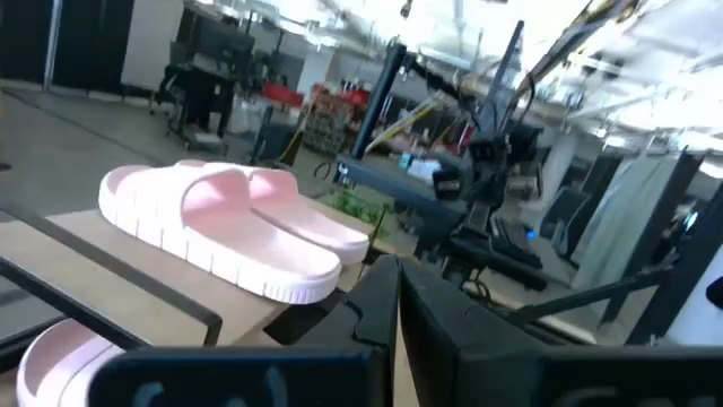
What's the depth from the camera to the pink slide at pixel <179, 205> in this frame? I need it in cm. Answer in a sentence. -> From the viewpoint of this photo, the pink slide at pixel <179, 205> is 30.7 centimetres away.
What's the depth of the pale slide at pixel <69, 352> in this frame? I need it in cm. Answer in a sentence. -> From the viewpoint of this photo, the pale slide at pixel <69, 352> is 32.4 centimetres away.
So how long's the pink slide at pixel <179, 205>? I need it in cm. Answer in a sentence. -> In the real world, the longest dimension of the pink slide at pixel <179, 205> is about 23.7 centimetres.
